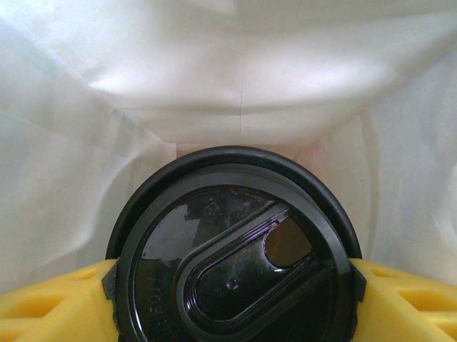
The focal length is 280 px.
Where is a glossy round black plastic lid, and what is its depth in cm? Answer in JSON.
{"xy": [233, 256], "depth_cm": 8.4}
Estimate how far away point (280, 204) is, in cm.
8.4
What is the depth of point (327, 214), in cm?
9.3
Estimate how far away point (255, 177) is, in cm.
8.4
